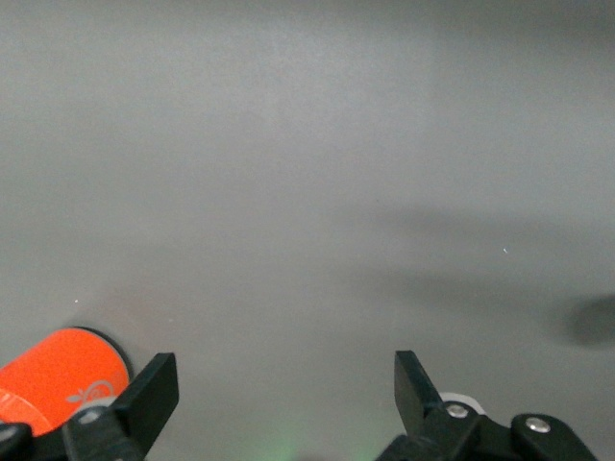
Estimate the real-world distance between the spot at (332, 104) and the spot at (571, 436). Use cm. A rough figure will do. Roughly 47 centimeters.
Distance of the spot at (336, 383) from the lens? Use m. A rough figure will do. That's 0.63 meters.
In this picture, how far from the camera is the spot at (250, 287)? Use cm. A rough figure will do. 60 centimeters.
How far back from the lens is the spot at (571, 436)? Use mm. It's 90 millimeters away.
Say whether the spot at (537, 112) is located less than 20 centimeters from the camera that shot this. no
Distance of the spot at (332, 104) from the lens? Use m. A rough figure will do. Looks like 0.51 meters.
